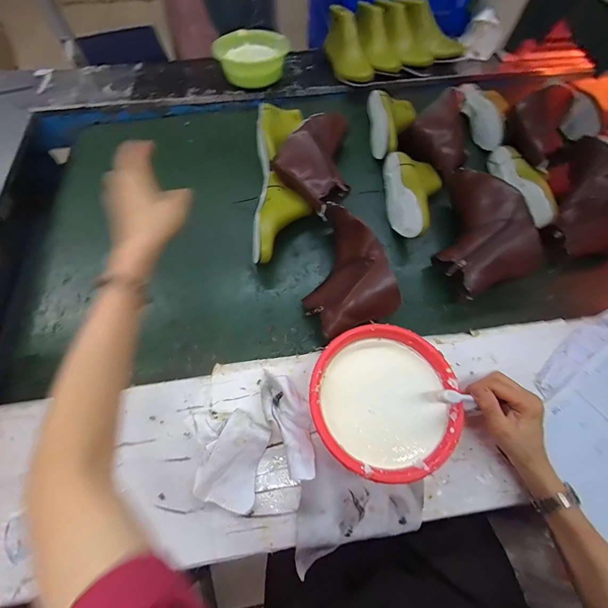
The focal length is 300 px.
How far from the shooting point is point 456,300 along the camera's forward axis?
539 millimetres

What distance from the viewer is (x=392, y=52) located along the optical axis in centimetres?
85.4

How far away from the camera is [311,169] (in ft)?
1.974

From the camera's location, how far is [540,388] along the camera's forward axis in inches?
18.07

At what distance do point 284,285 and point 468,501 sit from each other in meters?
0.435

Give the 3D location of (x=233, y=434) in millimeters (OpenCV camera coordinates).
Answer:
(-94, 173, 397)

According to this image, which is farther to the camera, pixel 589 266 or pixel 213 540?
pixel 589 266

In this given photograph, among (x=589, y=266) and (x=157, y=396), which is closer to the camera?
(x=157, y=396)

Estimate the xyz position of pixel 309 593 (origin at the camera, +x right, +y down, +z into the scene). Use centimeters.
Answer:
(0.7, 36.2, 37.3)

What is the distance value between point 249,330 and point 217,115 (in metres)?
0.623

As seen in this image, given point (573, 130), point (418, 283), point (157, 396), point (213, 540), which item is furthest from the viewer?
point (573, 130)

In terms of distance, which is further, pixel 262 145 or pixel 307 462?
pixel 262 145

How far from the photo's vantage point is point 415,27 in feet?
2.791

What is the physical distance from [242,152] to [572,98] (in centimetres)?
85.8

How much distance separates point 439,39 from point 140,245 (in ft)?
3.298

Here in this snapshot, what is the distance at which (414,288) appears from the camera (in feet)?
1.917

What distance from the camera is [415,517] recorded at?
38.9 centimetres

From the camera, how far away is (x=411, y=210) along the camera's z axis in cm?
57.0

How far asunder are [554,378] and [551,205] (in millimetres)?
356

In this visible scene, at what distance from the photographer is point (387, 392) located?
41.0 centimetres

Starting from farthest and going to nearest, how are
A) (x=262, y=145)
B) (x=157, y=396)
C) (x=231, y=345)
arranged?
1. (x=262, y=145)
2. (x=231, y=345)
3. (x=157, y=396)

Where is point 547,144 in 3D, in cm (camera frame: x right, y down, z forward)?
(51.7, -33.9, 63.4)
